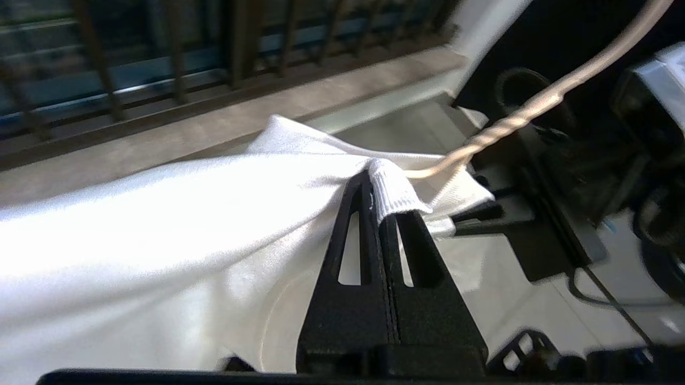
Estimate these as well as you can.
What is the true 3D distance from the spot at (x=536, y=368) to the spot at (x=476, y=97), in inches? Roughly 21.1 inches
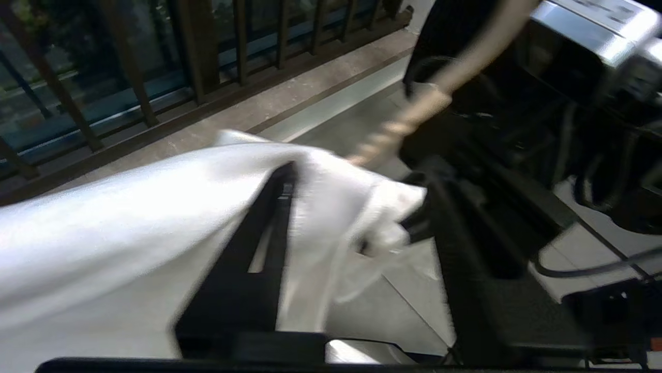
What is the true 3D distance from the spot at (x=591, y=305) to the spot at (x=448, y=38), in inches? Roughly 20.1 inches
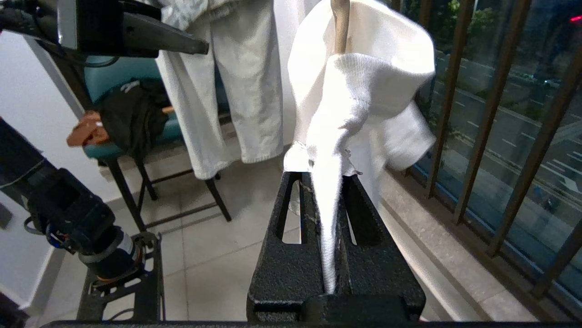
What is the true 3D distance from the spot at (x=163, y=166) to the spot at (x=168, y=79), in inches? Roughly 35.9 inches
